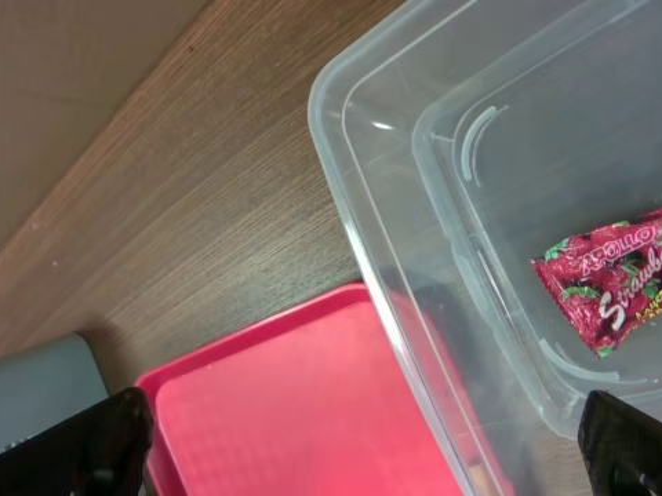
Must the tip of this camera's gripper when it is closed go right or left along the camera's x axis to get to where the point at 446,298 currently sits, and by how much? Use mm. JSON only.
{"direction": "right", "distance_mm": 57}

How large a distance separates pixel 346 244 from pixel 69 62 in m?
0.220

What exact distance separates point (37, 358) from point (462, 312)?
1.249ft

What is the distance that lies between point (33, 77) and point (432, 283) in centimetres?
29.0

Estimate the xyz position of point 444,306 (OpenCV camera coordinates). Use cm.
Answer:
(6.4, 3.3, 24.6)

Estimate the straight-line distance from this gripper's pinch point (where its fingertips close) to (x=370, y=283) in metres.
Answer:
0.067

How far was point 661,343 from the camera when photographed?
196mm

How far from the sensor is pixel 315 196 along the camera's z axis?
0.949 ft

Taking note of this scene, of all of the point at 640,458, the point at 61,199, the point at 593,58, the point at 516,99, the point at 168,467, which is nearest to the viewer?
the point at 640,458

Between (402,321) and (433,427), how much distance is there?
3.8 cm

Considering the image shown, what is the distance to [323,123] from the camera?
160mm

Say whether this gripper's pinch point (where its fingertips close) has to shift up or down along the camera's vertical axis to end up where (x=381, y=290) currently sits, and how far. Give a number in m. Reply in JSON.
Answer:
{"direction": "up", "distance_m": 0.020}

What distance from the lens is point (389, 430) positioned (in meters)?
0.282

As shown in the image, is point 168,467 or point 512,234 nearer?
point 512,234

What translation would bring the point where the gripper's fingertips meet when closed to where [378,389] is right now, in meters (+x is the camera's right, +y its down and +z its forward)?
(0.024, 0.055, 0.188)

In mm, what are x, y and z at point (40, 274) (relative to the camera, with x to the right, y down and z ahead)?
(-294, 27, 476)

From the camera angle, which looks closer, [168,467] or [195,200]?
[195,200]

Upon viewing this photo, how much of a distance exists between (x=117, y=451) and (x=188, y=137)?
28.9 cm

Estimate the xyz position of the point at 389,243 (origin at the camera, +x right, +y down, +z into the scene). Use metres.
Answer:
(0.022, -0.002, 0.166)

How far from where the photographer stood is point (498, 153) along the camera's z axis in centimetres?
22.4

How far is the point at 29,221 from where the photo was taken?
0.471m

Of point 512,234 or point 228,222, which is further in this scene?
point 228,222

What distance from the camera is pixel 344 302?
0.287m

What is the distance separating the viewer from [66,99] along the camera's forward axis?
33.9 cm

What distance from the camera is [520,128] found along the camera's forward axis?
0.709ft

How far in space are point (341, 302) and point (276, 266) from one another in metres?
0.056

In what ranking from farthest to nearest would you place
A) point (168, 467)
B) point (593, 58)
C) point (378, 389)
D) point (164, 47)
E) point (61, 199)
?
point (61, 199) → point (168, 467) → point (164, 47) → point (378, 389) → point (593, 58)
